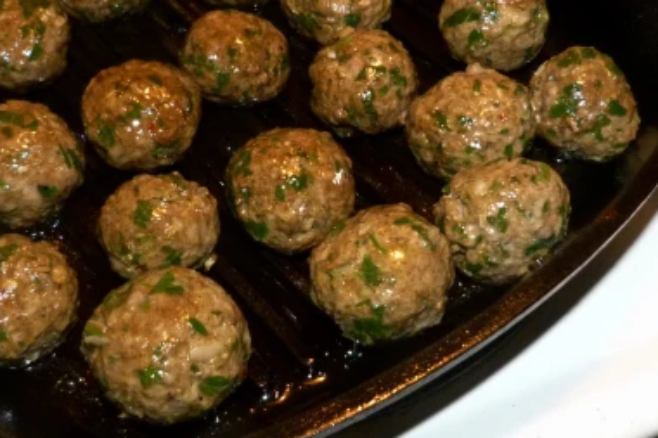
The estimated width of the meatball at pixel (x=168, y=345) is 4.7 cm.
